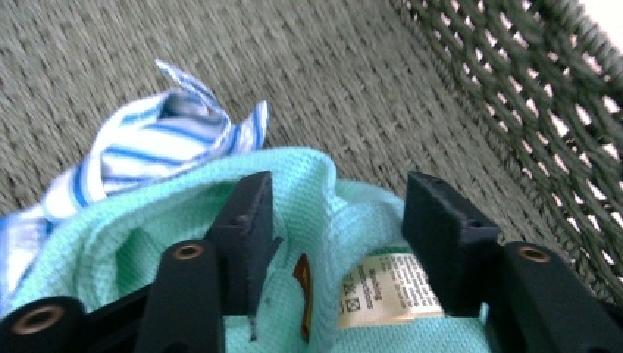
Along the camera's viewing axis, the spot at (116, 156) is 0.131 metres out.
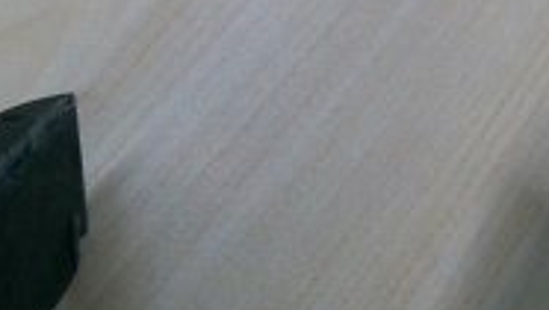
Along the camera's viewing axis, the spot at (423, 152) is 0.109 metres out.
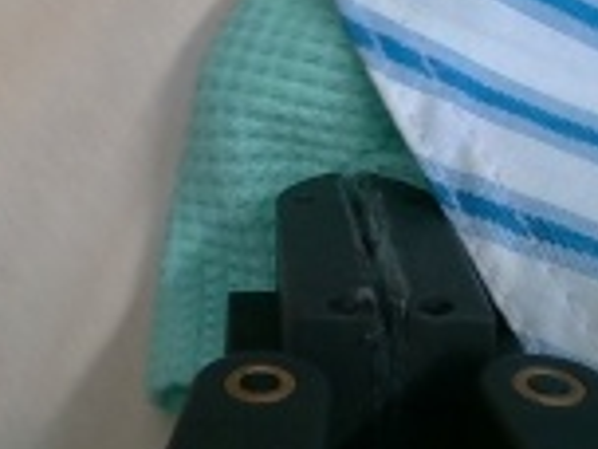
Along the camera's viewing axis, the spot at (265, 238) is 0.096 metres out.
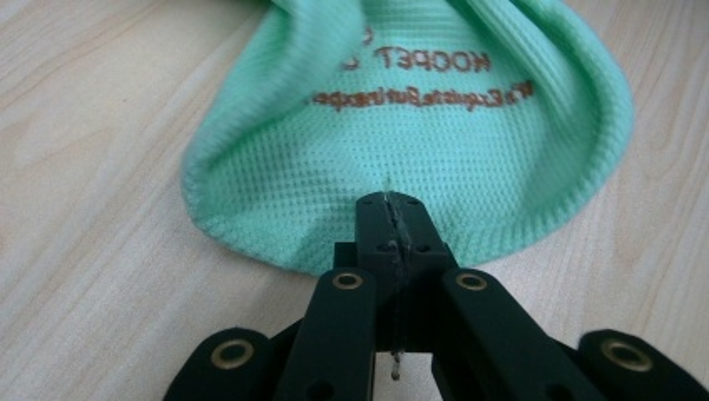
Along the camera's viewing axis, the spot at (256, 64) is 0.101 metres out.
